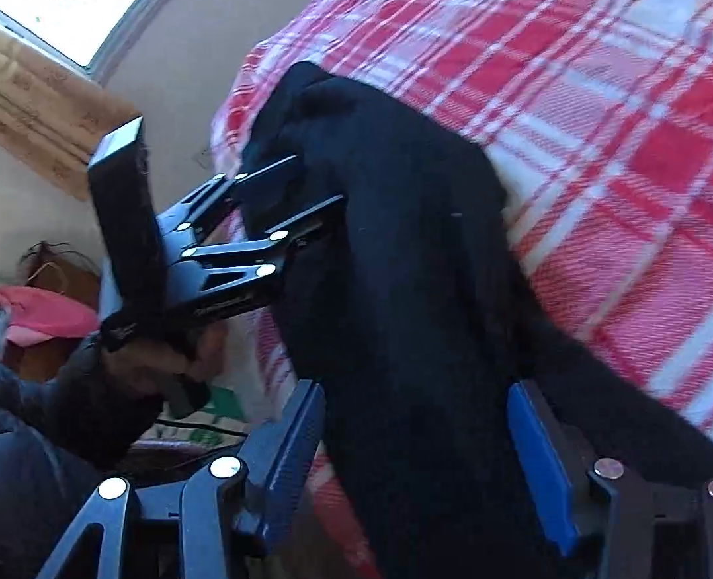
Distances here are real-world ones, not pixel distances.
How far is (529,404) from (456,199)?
105 millimetres

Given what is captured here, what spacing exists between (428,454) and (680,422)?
0.087m

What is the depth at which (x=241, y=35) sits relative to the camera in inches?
49.67

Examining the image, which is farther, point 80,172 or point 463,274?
point 80,172

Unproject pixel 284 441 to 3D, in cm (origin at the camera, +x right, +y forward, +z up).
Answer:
(-1.7, 8.8, -3.5)

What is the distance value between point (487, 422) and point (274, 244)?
143mm

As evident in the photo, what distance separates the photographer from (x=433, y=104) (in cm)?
22.9

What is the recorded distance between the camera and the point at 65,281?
150.0 cm

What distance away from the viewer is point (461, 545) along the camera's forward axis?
115mm

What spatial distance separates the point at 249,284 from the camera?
20.4 cm

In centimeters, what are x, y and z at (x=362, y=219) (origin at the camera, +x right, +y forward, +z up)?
(0.3, 21.0, 3.6)

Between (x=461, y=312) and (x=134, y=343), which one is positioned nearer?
(x=461, y=312)

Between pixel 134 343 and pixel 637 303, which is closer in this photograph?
pixel 637 303

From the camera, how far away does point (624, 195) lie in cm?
12.9

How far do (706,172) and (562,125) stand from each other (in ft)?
0.246

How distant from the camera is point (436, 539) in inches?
4.76

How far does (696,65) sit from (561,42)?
0.275 ft

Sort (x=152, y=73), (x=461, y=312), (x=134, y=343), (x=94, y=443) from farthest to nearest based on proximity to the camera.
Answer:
(x=152, y=73)
(x=94, y=443)
(x=134, y=343)
(x=461, y=312)

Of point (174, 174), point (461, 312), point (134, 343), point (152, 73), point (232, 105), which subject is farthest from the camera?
point (174, 174)

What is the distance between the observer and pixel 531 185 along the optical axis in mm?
162

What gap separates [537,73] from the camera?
0.606 feet

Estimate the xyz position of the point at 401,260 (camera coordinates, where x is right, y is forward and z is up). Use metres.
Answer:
(0.020, 0.177, 0.013)

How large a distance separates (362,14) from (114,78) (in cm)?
139.4
